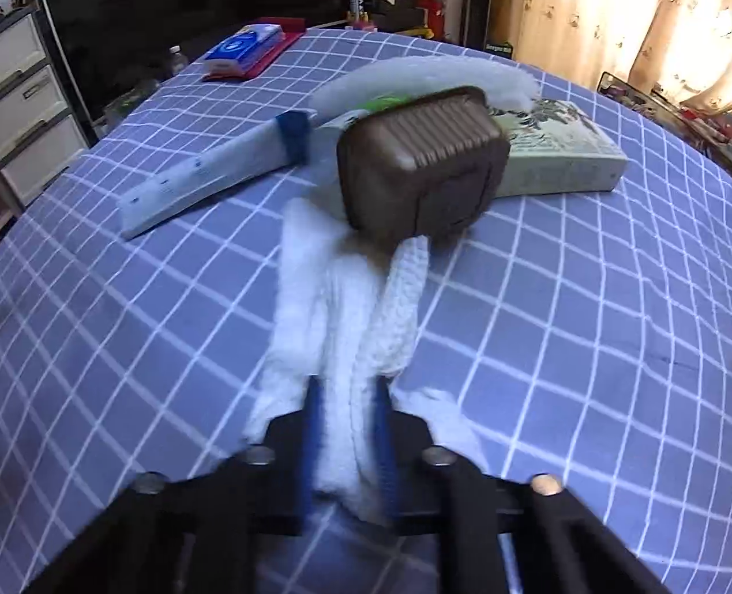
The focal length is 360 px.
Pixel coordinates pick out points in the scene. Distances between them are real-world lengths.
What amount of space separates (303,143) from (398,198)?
0.100m

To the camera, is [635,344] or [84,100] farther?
[84,100]

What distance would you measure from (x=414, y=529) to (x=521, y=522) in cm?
2.5

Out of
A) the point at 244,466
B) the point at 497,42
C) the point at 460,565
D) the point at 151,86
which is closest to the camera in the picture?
the point at 460,565

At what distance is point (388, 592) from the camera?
8.6 centimetres

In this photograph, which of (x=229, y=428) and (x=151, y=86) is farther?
(x=151, y=86)

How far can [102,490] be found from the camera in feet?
0.324

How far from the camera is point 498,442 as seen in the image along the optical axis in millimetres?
114

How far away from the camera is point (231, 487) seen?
0.062 metres

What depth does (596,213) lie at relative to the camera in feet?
0.591

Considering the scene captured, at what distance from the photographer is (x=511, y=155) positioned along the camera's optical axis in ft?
0.528

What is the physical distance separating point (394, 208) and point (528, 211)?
10.1 centimetres

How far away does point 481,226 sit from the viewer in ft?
0.561

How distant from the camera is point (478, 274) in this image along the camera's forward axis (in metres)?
0.154

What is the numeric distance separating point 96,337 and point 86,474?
0.068 meters

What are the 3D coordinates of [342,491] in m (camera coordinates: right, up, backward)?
(-0.007, -0.061, -0.100)

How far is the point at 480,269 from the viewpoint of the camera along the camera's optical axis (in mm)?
156

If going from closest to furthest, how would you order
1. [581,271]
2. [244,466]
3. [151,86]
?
[244,466]
[581,271]
[151,86]

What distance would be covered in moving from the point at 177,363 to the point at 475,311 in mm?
126

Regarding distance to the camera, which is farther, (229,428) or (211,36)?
(211,36)

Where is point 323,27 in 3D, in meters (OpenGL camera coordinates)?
(-0.186, 1.342, -1.379)

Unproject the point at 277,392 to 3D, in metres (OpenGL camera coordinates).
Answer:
(-0.032, -0.034, -0.122)
